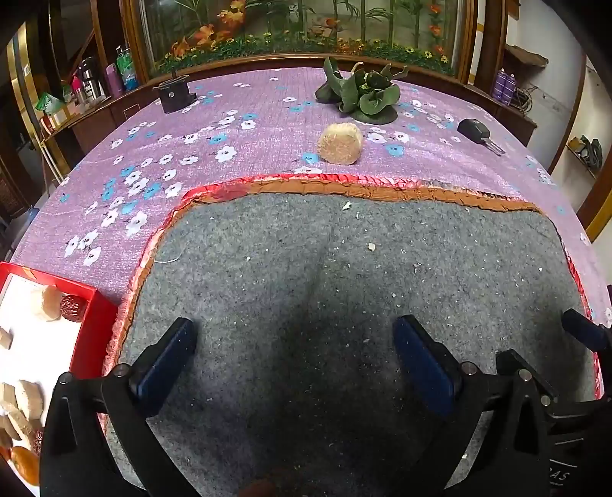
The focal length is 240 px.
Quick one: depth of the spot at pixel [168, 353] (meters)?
about 0.079 meters

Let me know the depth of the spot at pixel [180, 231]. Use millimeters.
about 148 millimeters

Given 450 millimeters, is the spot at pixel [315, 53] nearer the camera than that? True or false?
false

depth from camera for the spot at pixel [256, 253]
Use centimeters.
about 13.8 centimeters

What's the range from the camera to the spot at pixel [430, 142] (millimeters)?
about 239 millimeters

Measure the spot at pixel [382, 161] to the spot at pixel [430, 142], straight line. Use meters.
about 0.108 meters

